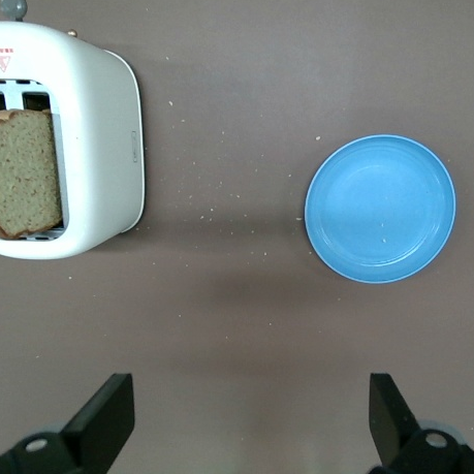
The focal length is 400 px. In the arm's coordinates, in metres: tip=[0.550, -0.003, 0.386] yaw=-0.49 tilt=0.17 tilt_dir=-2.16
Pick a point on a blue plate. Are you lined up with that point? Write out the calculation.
Blue plate: at (381, 197)
Where the gripper would land: (275, 202)
Gap right in the picture ≈ 0.143 m
Gap up in the picture ≈ 0.006 m
Picture right, in the arm's axes = (cos(yaw), sin(yaw)) = (cos(-0.49), sin(-0.49)) = (0.882, -0.471)
Picture up, in the arm's axes = (-sin(yaw), cos(yaw)) = (0.471, 0.882)
Move = gap right · picture right + gap up · picture up = 0.143 · (0.882, -0.471) + 0.006 · (0.471, 0.882) = (0.129, -0.062) m
Target = tip + move = (0.550, -0.003) + (0.129, -0.062) = (0.679, -0.065) m
Distance to move = √(0.129² + (-0.062)²) = 0.143 m
Lined up (within 0.02 m)? 0.143 ≥ 0.02, so no
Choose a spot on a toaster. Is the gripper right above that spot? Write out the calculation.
Toaster: at (2, 65)
Where the gripper would land: (275, 202)
Gap right in the picture ≈ -0.238 m
Gap up in the picture ≈ 0.159 m
Picture right, in the arm's axes = (cos(yaw), sin(yaw)) = (cos(-0.49), sin(-0.49)) = (0.882, -0.471)
Picture up, in the arm's axes = (-sin(yaw), cos(yaw)) = (0.471, 0.882)
Move = gap right · picture right + gap up · picture up = -0.238 · (0.882, -0.471) + 0.159 · (0.471, 0.882) = (-0.135, 0.252) m
Target = tip + move = (0.550, -0.003) + (-0.135, 0.252) = (0.415, 0.249) m
Distance to move = √((-0.135)² + 0.252²) = 0.286 m
Lined up (within 0.02 m)? 0.286 ≥ 0.02, so no
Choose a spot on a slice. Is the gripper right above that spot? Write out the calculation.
Slice: at (7, 151)
Where the gripper would land: (275, 202)
Gap right in the picture ≈ -0.216 m
Gap up in the picture ≈ 0.086 m
Picture right, in the arm's axes = (cos(yaw), sin(yaw)) = (cos(-0.49), sin(-0.49)) = (0.882, -0.471)
Picture up, in the arm's axes = (-sin(yaw), cos(yaw)) = (0.471, 0.882)
Move = gap right · picture right + gap up · picture up = -0.216 · (0.882, -0.471) + 0.086 · (0.471, 0.882) = (-0.150, 0.178) m
Target = tip + move = (0.550, -0.003) + (-0.150, 0.178) = (0.400, 0.175) m
Distance to move = √((-0.150)² + 0.178²) = 0.233 m
Lined up (within 0.02 m)? 0.233 ≥ 0.02, so no
